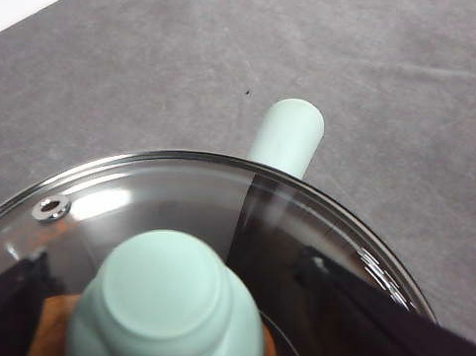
- planar TCP move to the orange-brown potatoes at 43,347: left by 31 mm, down by 7 mm
- hand lateral shift for the green knob at 162,314: left by 4 mm
- the green knob at 162,314 distance from viewpoint: 97 mm
